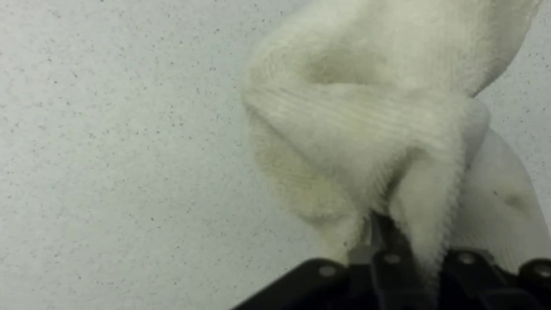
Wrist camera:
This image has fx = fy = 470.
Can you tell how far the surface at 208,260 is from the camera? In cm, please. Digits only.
44.4

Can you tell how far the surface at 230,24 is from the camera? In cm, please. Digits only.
38.4

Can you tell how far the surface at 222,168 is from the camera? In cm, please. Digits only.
41.9

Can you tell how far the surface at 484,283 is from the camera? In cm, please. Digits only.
10.9

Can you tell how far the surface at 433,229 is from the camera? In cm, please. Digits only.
13.5

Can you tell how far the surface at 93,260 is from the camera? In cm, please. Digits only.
44.2

